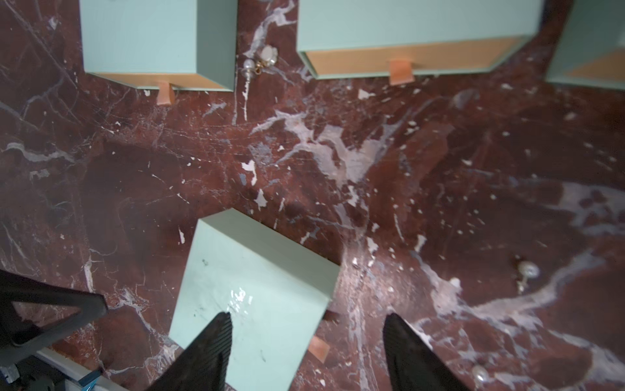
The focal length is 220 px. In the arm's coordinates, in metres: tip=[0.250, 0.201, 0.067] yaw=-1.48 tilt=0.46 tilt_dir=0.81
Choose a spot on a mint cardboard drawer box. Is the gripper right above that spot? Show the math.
Mint cardboard drawer box: pixel (148, 41)
Going straight down, the gripper lands at: (323, 287)
Gap right in the picture ~ -0.105 m
Gap up in the picture ~ 0.129 m
Picture right, in the arm's axes = (cos(yaw), sin(yaw)) = (cos(-1.48), sin(-1.48)) = (0.091, -0.996)
Picture up, in the arm's axes = (-sin(yaw), cos(yaw)) = (0.996, 0.091)
Move = gap right * picture right + gap up * picture up = -0.105 * (0.091, -0.996) + 0.129 * (0.996, 0.091) = (0.119, 0.116) m
Goal = tip + move = (0.250, 0.201) + (0.119, 0.116) = (0.369, 0.317) m
Distance to move = sqrt(0.119**2 + 0.116**2) = 0.166 m
Lined up (within 0.02 m)? 0.166 >= 0.02, so no
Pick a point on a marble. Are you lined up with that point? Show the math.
Marble: pixel (437, 180)
Going straight down, the gripper lands at: (323, 287)
Gap right in the picture ~ 0.059 m
Gap up in the picture ~ 0.056 m
Picture right, in the arm's axes = (cos(yaw), sin(yaw)) = (cos(-1.48), sin(-1.48)) = (0.091, -0.996)
Picture up, in the arm's axes = (-sin(yaw), cos(yaw)) = (0.996, 0.091)
Move = gap right * picture right + gap up * picture up = 0.059 * (0.091, -0.996) + 0.056 * (0.996, 0.091) = (0.061, -0.054) m
Goal = tip + move = (0.250, 0.201) + (0.061, -0.054) = (0.311, 0.147) m
Distance to move = sqrt(0.061**2 + (-0.054)**2) = 0.081 m
Lined up (within 0.02 m)? 0.081 >= 0.02, so no
